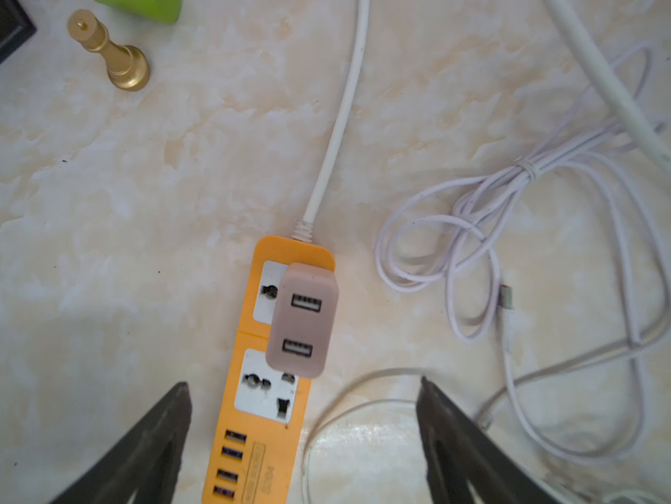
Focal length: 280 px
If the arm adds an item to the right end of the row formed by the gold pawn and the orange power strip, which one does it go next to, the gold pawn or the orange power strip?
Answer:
The orange power strip.
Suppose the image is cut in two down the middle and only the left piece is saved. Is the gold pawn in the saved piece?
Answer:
Yes.
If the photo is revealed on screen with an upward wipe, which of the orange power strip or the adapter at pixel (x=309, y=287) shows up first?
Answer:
The orange power strip.
